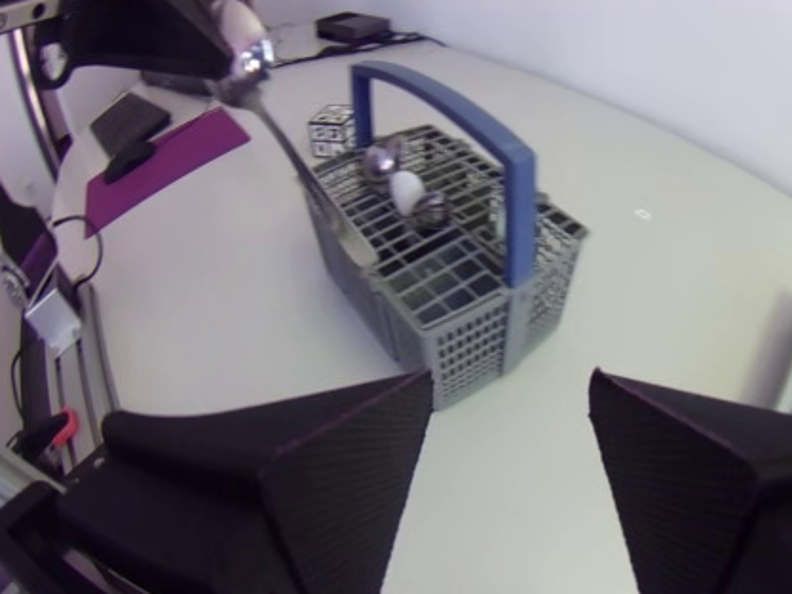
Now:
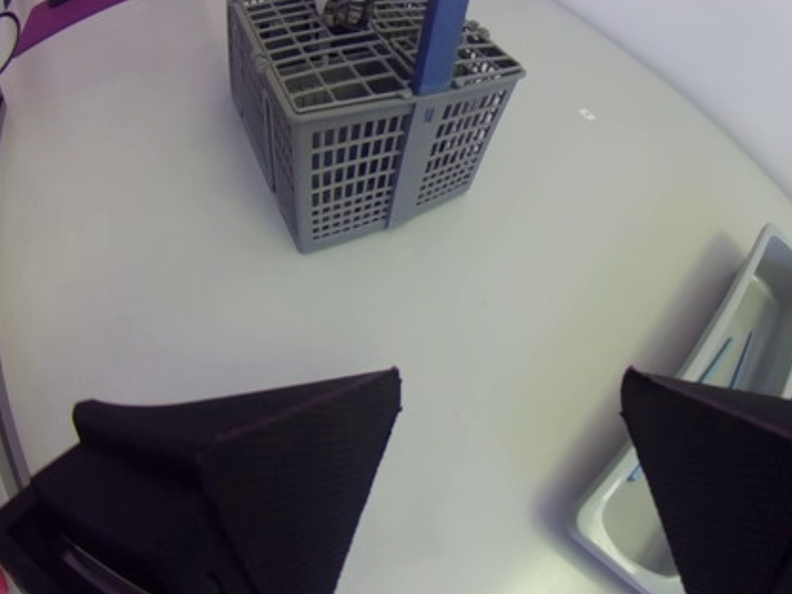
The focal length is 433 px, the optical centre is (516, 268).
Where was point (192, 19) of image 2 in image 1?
[258, 187]
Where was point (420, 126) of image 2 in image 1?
[518, 305]
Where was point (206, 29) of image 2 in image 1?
[277, 201]
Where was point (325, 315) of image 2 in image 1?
[469, 458]
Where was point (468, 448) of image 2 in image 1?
[601, 537]
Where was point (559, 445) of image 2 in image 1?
hidden
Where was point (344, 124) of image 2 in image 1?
[460, 325]
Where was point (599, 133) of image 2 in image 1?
[657, 228]
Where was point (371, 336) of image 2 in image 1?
[509, 467]
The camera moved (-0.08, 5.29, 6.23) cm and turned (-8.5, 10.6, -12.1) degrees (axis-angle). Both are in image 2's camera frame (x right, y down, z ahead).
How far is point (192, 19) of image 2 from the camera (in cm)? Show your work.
Match in image 1: (258, 187)
Lens distortion: too large to triangulate
Estimated depth ≈ 35.1 cm
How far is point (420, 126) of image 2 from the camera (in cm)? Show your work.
Match in image 1: (518, 305)
Lens distortion: too large to triangulate
Estimated depth ≈ 21.8 cm
